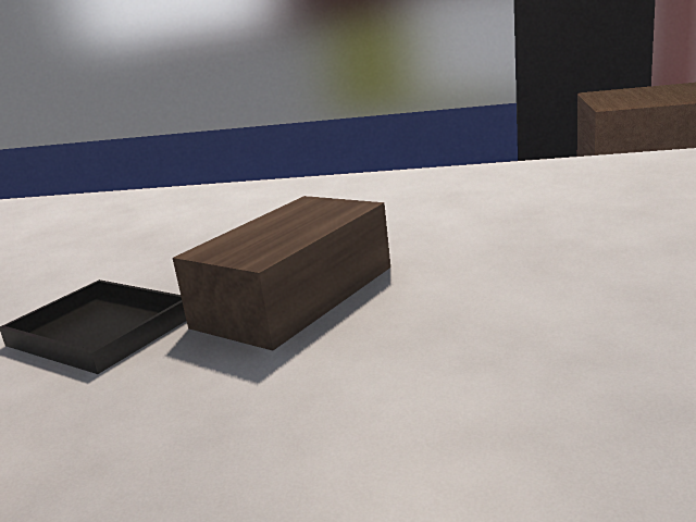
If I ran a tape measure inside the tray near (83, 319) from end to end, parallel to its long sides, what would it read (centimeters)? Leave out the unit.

6.4

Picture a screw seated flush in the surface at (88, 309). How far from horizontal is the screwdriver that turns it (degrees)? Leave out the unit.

89

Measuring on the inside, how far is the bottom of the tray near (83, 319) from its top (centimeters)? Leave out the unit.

0.8

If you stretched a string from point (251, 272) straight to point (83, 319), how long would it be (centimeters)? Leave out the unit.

11.1

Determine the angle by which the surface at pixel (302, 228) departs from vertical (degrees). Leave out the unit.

90

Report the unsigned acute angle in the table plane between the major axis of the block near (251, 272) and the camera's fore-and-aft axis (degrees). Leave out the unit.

37

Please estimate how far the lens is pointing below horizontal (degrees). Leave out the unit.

21

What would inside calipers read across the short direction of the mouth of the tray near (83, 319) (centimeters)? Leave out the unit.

5.3

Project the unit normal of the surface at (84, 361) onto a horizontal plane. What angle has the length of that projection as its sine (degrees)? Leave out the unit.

90

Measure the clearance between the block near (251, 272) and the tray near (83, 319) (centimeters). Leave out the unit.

0.7

